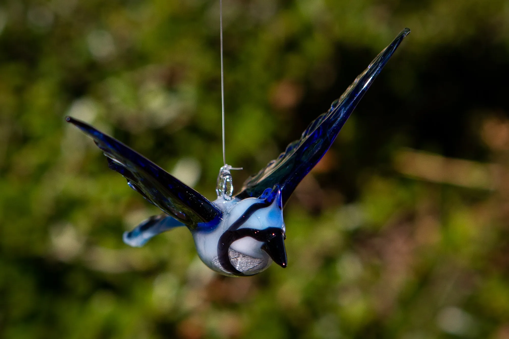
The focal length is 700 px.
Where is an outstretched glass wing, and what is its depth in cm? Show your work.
Location: (316, 135)
Endpoints: (243, 198), (409, 30)
Apparent size = sqrt((409 - 243)^2 + (198 - 30)^2) = 236 px
True size: about 7.3 cm
Depth = focal length * true size / apparent size = 700 * 7.3 / 236 = 21.7 cm
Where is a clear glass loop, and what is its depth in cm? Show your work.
Location: (225, 182)
Endpoints: (223, 198), (227, 164)
Apparent size = sqrt((227 - 223)^2 + (198 - 164)^2) = 34 px
True size: about 1.1 cm
Depth = focal length * true size / apparent size = 700 * 1.1 / 34 = 22.6 cm
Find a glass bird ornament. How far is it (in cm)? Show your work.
Location: (252, 206)
Endpoints: (124, 239), (407, 33)
Apparent size = sqrt((407 - 124)^2 + (239 - 33)^2) = 350 px
True size: about 10.2 cm
Depth = focal length * true size / apparent size = 700 * 10.2 / 350 = 20.4 cm
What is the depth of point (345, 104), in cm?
21.5
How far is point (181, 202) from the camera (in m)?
0.195
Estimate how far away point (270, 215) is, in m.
0.201
